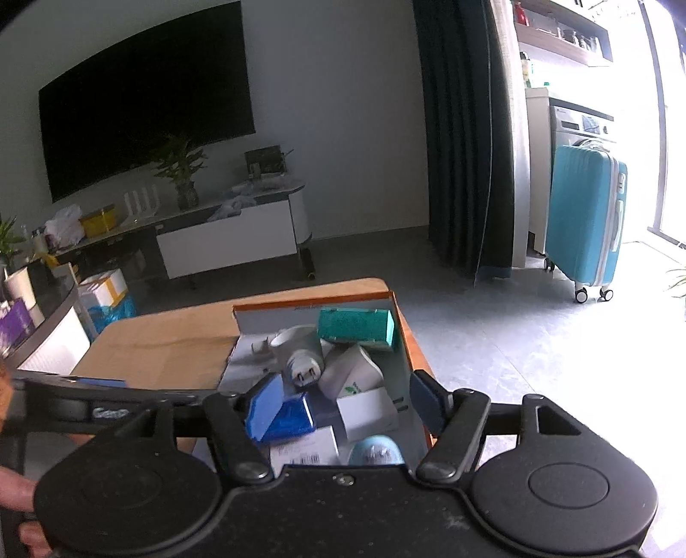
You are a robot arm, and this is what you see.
Question: Estimate the distance from the camera to the surface at (488, 63).
Answer: 2.7 feet

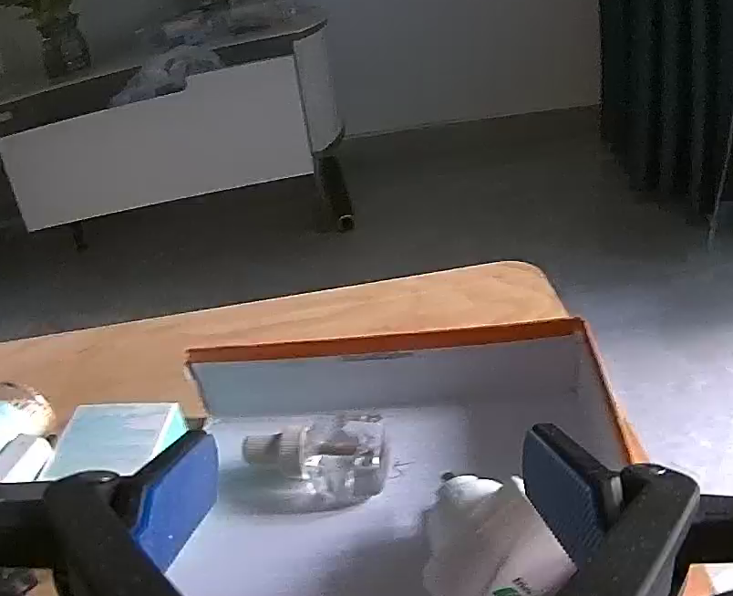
Question: Estimate the distance from the camera to the surface at (614, 44).
Answer: 4.6 feet

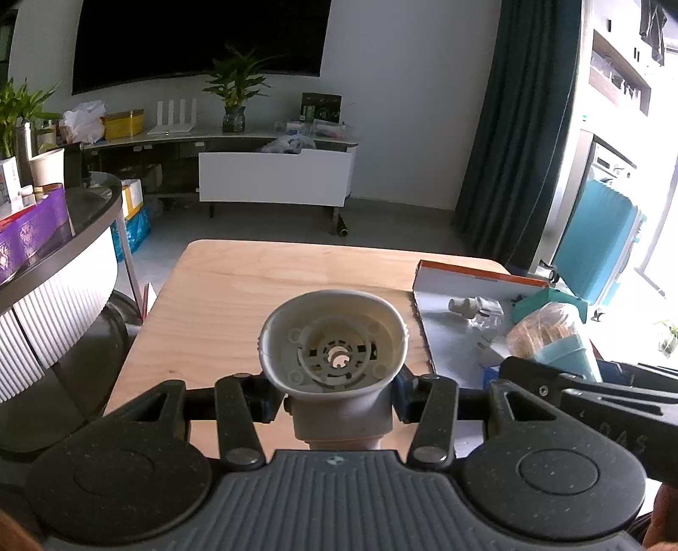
Question: Estimate the distance from the camera to the surface at (405, 320).
Answer: 1.2 feet

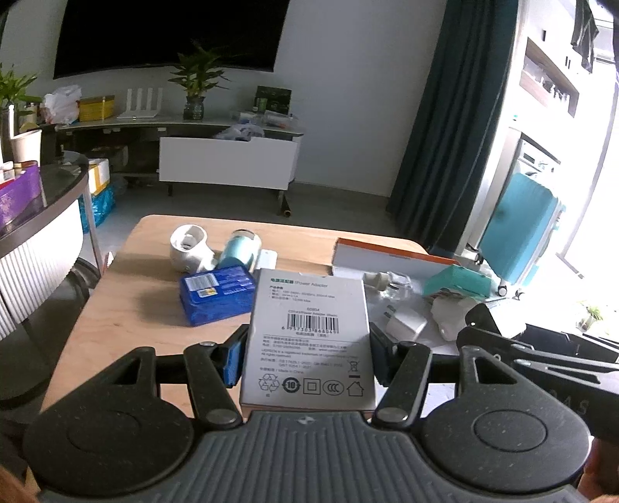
Question: Estimate the distance from the camera to the surface at (171, 202).
Answer: 4.4 feet

